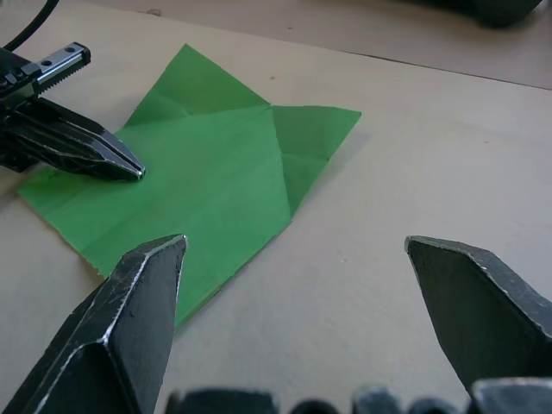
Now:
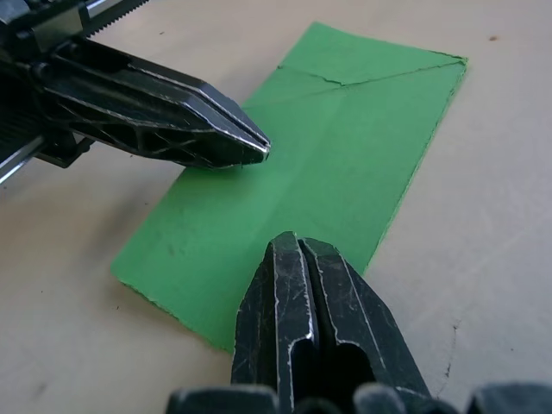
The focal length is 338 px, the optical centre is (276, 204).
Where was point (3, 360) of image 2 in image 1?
out of view
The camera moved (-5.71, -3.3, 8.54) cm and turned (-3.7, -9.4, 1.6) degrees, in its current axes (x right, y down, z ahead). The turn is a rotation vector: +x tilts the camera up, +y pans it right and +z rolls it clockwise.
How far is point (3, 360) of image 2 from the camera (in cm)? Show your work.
In image 1: out of view, so can't triangulate
Depth ≈ 11.0 cm
